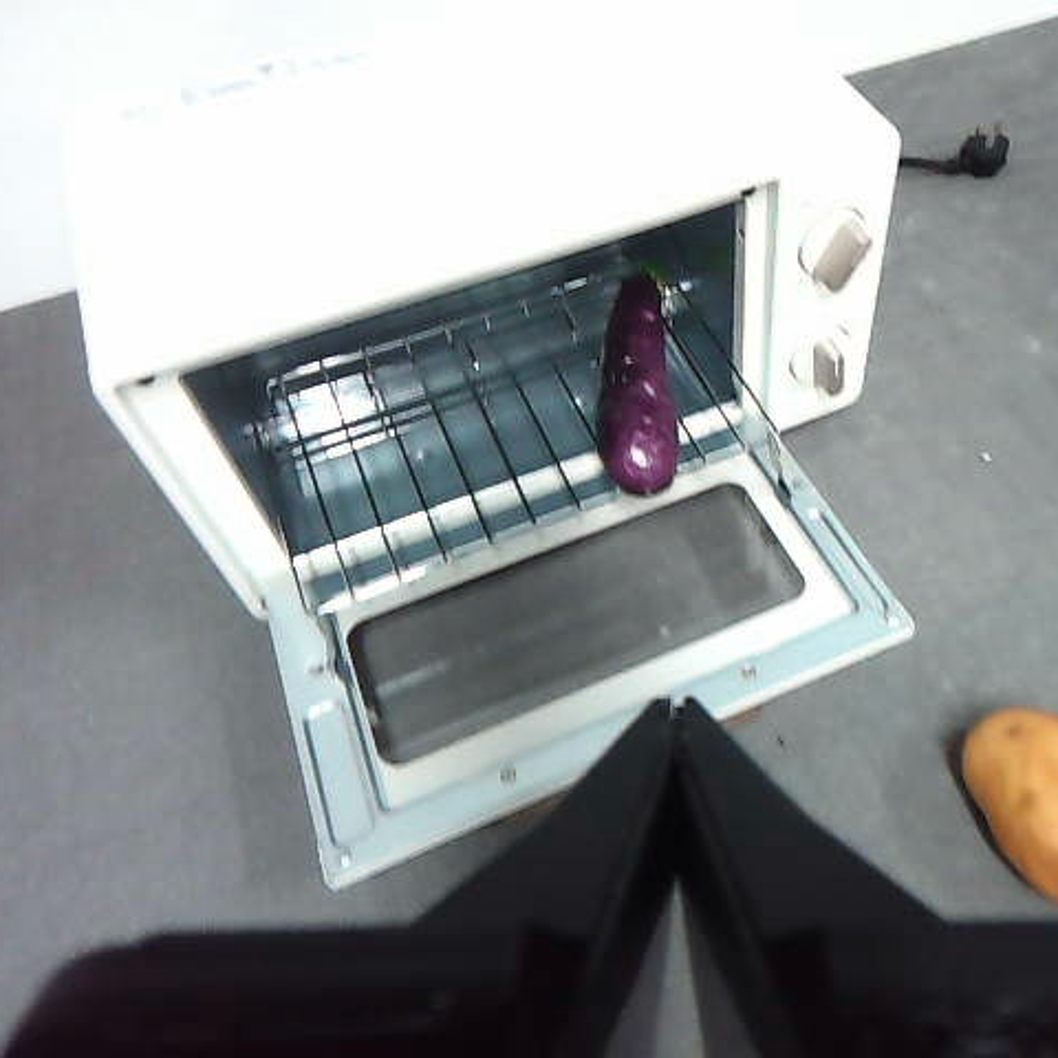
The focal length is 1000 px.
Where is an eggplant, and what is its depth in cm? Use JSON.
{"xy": [640, 446], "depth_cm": 48.5}
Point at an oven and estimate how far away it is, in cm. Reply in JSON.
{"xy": [344, 307], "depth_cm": 40.6}
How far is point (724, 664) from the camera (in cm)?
48.3
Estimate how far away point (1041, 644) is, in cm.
52.9
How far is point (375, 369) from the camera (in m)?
0.604
